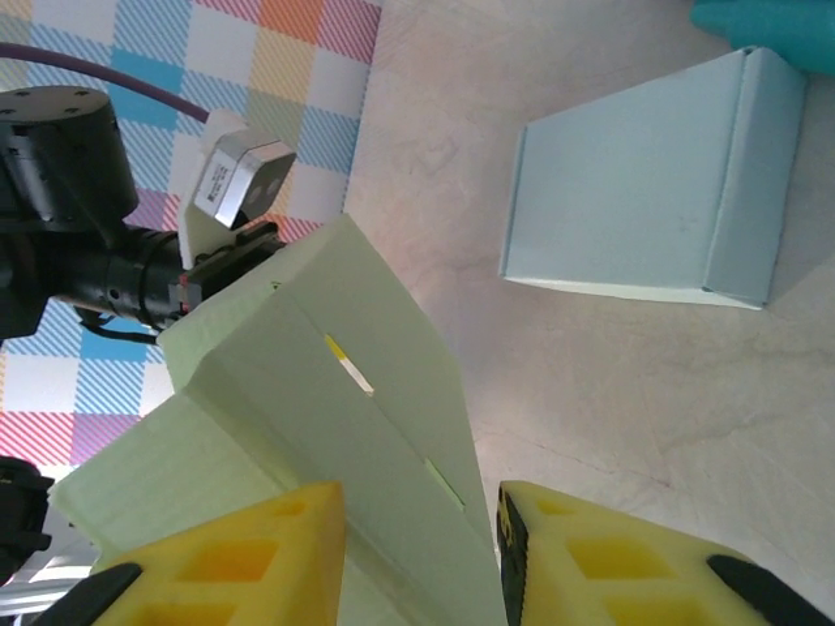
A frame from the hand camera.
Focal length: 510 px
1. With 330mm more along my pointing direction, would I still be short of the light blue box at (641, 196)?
nope
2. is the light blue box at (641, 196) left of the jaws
nope
